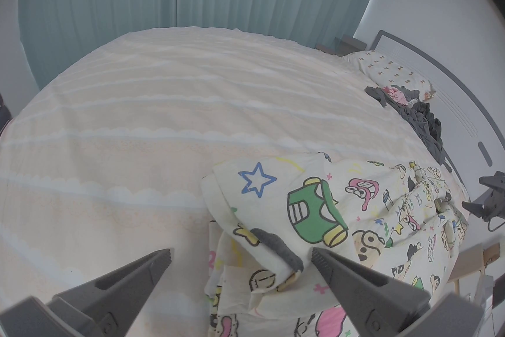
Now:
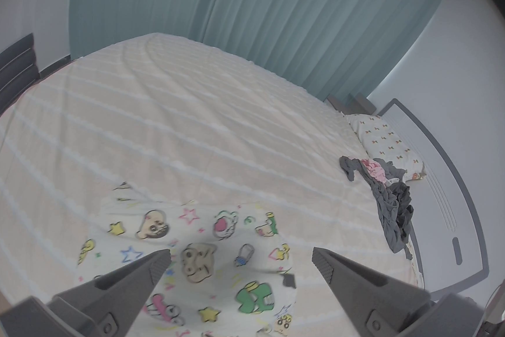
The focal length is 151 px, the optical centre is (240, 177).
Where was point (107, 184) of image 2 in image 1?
[177, 144]
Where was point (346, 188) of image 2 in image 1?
[386, 112]
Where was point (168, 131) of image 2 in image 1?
[218, 79]
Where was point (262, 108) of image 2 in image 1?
[282, 56]
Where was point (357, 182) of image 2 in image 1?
[389, 107]
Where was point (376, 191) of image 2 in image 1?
[404, 114]
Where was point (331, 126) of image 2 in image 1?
[339, 66]
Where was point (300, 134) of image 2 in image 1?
[326, 72]
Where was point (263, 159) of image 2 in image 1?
[320, 91]
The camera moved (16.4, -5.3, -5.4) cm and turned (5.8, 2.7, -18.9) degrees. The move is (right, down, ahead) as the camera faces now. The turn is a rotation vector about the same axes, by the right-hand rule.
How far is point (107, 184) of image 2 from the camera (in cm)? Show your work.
Match in image 1: (177, 144)
Lens distortion: too large to triangulate
Depth by eye ≈ 20.4 cm
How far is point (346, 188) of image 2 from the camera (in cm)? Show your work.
Match in image 1: (386, 112)
Lens distortion: too large to triangulate
Depth by eye ≈ 46.5 cm
